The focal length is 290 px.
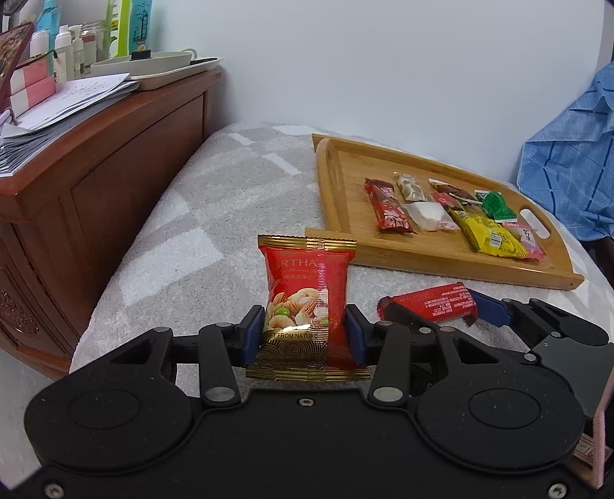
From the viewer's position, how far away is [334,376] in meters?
0.12

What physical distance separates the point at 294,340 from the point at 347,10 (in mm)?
621

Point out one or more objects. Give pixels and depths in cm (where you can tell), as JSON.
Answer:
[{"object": "bamboo tray", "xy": [338, 200], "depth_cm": 26.8}, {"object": "blue cloth", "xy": [568, 161]}, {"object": "wooden cabinet", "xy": [96, 184], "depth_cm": 20.3}]

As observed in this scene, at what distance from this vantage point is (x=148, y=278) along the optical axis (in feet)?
0.70

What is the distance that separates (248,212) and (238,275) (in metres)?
0.09

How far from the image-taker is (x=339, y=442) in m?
0.05

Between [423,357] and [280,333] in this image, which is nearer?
[423,357]

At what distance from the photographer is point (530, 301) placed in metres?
0.17

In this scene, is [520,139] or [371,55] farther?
[520,139]

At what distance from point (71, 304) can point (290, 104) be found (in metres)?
0.57

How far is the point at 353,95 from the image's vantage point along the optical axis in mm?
572

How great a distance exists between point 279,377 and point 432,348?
0.07 meters

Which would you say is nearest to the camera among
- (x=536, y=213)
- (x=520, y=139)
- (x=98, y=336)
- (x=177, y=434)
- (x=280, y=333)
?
(x=177, y=434)

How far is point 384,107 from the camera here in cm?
58.7

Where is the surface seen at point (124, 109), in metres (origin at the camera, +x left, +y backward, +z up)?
(0.181, -0.221, 0.132)

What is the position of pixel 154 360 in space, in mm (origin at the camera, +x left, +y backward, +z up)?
(45, -71, -35)

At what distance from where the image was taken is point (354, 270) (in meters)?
0.24

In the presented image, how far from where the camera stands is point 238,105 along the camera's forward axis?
584mm
